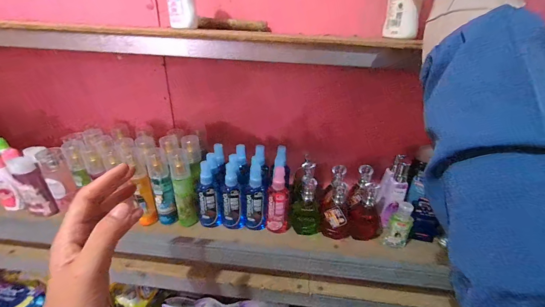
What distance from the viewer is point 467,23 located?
229 mm

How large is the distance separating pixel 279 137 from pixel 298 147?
53 mm

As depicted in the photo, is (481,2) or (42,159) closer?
(481,2)

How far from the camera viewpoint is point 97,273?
19.8 centimetres

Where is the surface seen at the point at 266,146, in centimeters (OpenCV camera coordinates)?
(-1.6, -1.7, 64.4)

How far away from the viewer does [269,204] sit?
0.50m

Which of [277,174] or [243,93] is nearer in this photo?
[277,174]

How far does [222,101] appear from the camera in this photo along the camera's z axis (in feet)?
2.04

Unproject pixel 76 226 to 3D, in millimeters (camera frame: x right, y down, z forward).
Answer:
(-168, 62, 221)

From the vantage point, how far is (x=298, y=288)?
0.41 meters

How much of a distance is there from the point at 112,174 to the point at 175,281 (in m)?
0.27

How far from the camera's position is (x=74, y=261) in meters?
0.20

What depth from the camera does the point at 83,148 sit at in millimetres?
481

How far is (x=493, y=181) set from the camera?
0.779ft

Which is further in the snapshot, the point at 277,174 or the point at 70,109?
the point at 70,109

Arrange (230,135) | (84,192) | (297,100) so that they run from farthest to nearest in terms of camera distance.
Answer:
1. (230,135)
2. (297,100)
3. (84,192)

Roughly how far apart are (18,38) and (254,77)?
38.9 centimetres

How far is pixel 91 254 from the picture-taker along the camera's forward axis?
7.89 inches

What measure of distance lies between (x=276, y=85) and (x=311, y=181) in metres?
0.24

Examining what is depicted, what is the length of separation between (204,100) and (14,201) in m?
0.44

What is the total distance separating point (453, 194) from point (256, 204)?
12.74 inches

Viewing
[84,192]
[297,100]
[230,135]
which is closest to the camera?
[84,192]

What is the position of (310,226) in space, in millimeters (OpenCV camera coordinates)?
(75, 145, 515)
